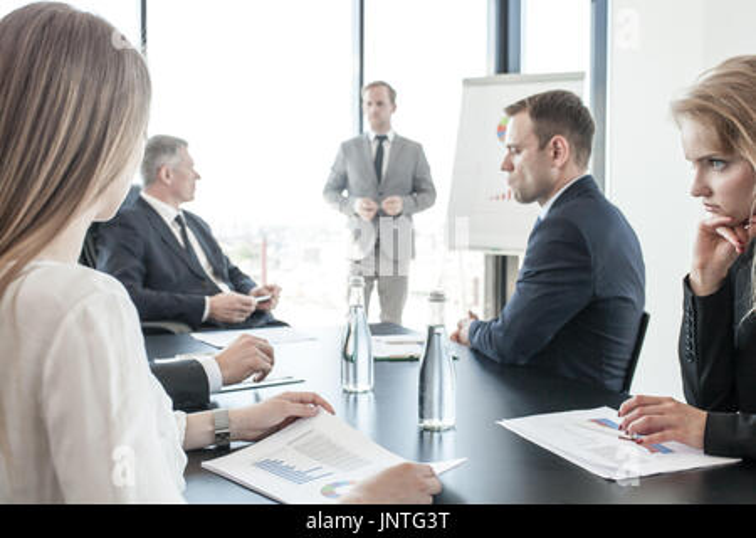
Q: Tell me the distance from the viewpoint to the seated man with gray hair seen at column 178, row 253. Report lengths in centimeters.
A: About 373cm.
Q: What depth does the camera see the man in navy suit seen at column 563, row 256 at? Report lengths in centimeters.
A: That's 272cm.
Q: how far away is the glass water bottle seen at column 437, row 372 from the camera in this shot
Report lengths in centimeters.
A: I'd estimate 217cm.
Q: Pixel column 698, row 382 is it farther from camera than pixel column 61, row 239?
A: yes
Q: How far from the camera would you say pixel column 553, row 229 is? Report lengths in centimeters.
A: Pixel column 553, row 229 sits about 277cm away.
